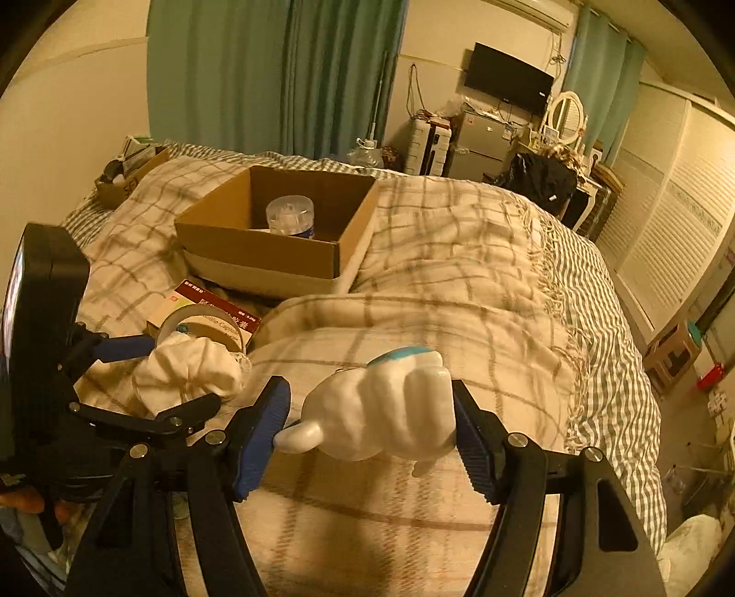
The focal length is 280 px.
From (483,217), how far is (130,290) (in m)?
0.496

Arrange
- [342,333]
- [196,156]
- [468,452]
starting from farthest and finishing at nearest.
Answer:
[196,156], [342,333], [468,452]

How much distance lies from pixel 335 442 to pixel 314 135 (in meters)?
2.637

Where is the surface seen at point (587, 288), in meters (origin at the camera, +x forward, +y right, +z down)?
(0.446, 0.446, -0.040)

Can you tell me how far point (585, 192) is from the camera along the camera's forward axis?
1.698m

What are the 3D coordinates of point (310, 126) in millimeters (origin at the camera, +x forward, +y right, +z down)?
(2094, -498, -1592)

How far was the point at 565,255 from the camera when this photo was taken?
46.6 centimetres

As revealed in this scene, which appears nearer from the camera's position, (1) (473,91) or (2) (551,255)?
(2) (551,255)

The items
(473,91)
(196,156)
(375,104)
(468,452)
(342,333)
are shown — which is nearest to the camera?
(468,452)

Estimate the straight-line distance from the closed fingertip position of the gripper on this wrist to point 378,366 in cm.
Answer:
3.2

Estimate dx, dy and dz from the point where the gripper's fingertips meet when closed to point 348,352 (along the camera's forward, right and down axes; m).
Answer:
(0.068, -0.014, -0.005)

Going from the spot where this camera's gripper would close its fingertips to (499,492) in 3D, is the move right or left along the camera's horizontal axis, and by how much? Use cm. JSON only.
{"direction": "right", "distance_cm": 3.4}

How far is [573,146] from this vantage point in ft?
5.631

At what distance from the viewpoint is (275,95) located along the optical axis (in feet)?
5.750

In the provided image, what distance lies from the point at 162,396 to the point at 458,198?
0.508 meters

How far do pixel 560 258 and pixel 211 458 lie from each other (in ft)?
1.953

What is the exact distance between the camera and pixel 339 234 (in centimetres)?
43.6

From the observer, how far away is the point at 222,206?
1.179 ft

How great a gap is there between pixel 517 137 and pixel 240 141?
2138 mm

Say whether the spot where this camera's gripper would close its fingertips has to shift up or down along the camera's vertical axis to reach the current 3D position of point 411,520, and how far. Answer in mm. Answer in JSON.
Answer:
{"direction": "down", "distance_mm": 66}

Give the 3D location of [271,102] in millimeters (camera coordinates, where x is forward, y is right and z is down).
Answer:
(1719, -764, -1634)

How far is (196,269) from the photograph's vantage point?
0.315 meters

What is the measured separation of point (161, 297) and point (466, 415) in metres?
0.321

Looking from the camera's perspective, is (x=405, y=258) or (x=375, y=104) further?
(x=375, y=104)

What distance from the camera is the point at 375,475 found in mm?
123

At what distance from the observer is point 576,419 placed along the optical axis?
279mm

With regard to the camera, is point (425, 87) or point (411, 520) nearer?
point (411, 520)
